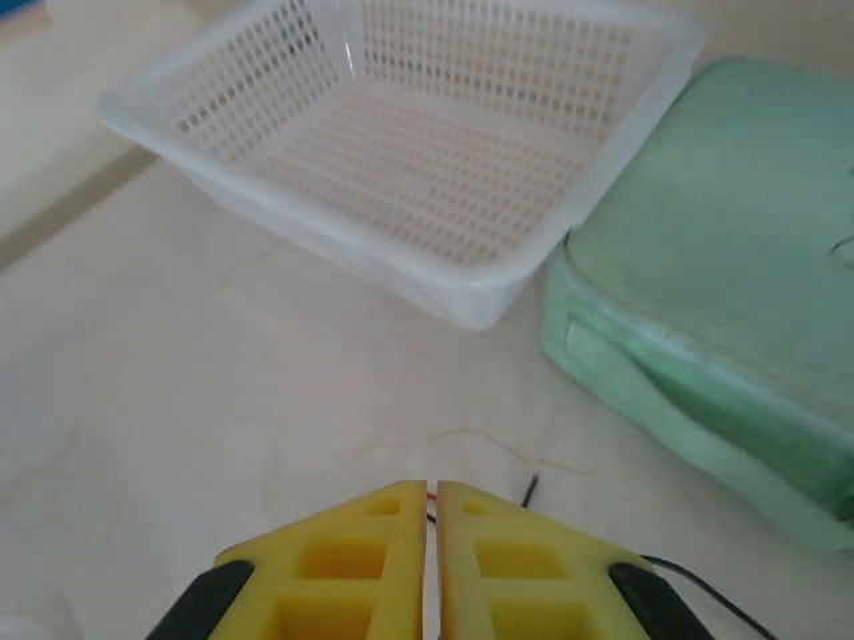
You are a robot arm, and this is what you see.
To line up with the green pouch at 701,292, should the gripper slide right or left?
[A] right [B] left
A
in this photo, which way does the white basket at 424,140 have to slide to end up at the green pouch at 701,292: right or left?
[A] left [B] right
B
To get to the green pouch at 701,292, which way along the depth axis does the white basket at 424,140 move, closer to the camera or farther from it?
[A] closer [B] farther
A
In the image, is the white basket at 424,140 down or up with respect to the green pouch at 701,292?
[A] down [B] up
B
